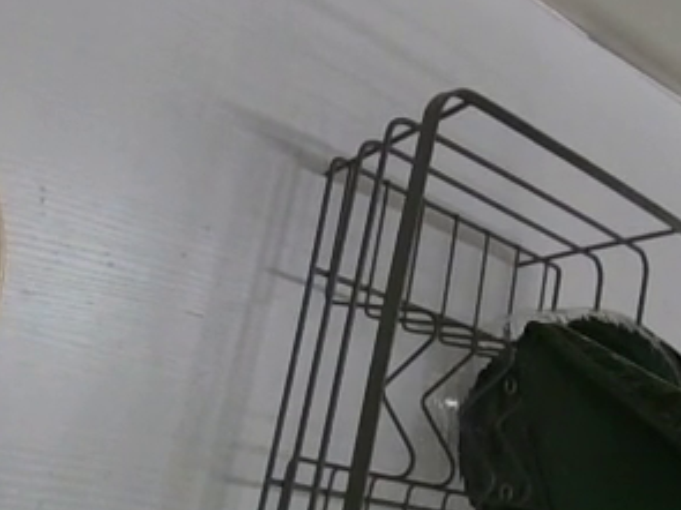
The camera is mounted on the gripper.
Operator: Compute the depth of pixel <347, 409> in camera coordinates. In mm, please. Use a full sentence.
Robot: Measured from the camera, pixel <347, 409> is 510 millimeters away.
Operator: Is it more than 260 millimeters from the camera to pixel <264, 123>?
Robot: Yes
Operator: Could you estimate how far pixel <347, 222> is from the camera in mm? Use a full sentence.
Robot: From the lens, pixel <347, 222> is about 513 millimeters away.
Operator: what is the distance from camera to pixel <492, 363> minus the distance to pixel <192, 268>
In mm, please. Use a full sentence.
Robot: Pixel <492, 363> sits deeper in the scene than pixel <192, 268>, by 130 millimeters.
